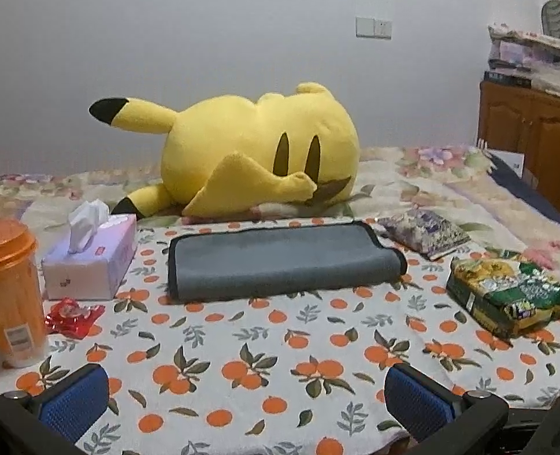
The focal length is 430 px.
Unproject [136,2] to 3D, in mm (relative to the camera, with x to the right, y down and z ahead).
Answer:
(-574, -950, 1544)

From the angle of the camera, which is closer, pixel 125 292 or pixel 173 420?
pixel 173 420

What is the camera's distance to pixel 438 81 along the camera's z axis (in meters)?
1.885

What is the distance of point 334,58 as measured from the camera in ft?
5.837

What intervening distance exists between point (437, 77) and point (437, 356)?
181.0cm

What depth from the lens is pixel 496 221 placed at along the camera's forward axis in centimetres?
78.5

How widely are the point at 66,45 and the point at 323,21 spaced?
109.6 centimetres

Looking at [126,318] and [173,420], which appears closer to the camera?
[173,420]

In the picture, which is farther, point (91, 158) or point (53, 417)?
point (91, 158)

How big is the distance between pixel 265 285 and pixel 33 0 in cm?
173.7

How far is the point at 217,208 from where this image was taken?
2.437ft

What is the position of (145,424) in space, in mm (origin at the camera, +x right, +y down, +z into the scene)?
(-107, 157, 308)

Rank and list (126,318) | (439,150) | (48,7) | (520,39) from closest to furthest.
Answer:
(126,318) < (439,150) < (48,7) < (520,39)

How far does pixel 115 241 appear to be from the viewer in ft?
1.688

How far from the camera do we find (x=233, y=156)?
68.6 centimetres

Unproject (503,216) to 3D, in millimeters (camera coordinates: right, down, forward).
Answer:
(476, -32, 832)

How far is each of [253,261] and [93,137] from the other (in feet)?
4.802

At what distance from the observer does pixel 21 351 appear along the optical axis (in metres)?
0.352

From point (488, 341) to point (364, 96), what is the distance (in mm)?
1618

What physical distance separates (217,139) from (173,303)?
1.190ft

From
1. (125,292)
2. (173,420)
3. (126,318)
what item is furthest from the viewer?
(125,292)

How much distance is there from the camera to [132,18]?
61.64 inches

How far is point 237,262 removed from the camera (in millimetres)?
550
